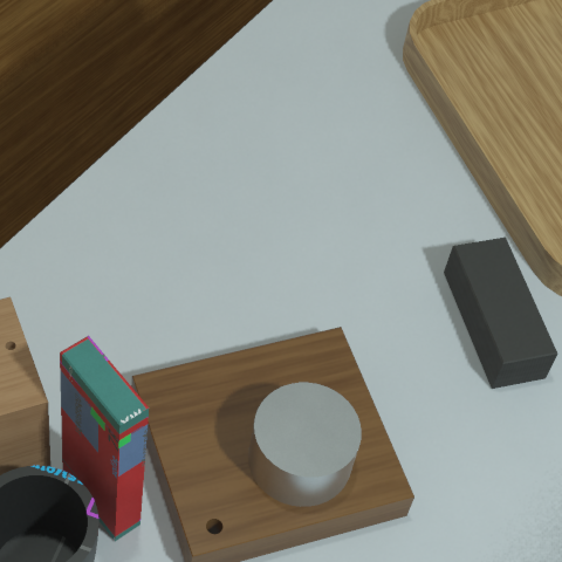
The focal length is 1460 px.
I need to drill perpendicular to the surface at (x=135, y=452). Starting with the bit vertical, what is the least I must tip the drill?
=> 90 deg
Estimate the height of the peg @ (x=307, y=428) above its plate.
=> 3 cm
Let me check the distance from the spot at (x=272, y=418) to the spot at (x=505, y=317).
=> 16 cm
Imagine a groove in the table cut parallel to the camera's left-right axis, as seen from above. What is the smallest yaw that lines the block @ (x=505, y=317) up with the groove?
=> 74 deg
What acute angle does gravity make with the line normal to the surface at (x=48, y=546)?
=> 0 deg
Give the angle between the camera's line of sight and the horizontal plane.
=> 54 deg
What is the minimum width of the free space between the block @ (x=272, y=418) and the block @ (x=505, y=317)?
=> 7 cm
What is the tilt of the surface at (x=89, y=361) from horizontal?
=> 0 deg
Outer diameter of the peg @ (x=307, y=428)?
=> 5 cm
